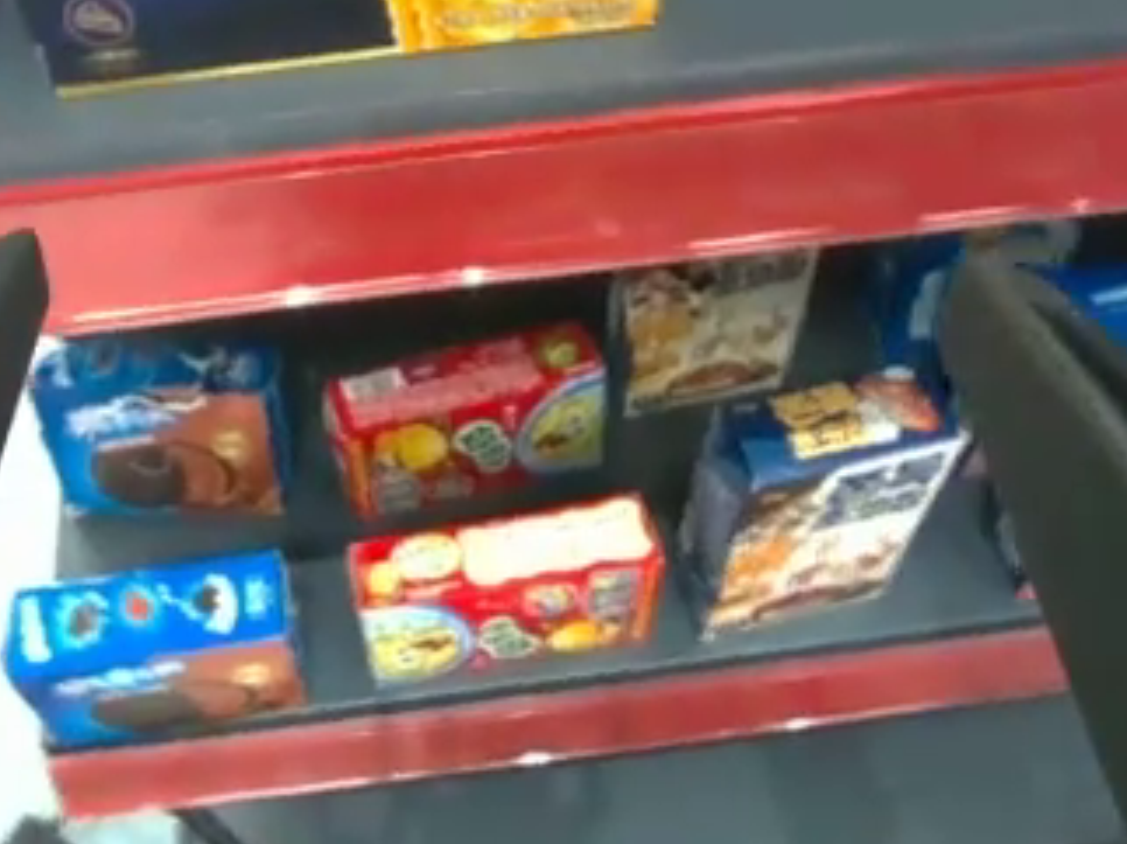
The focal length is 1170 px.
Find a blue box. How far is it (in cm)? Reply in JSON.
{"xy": [145, 653], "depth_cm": 56.3}
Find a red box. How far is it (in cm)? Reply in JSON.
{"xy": [519, 590], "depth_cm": 58.6}
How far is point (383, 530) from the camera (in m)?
0.685
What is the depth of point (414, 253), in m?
0.300
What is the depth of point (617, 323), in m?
0.637
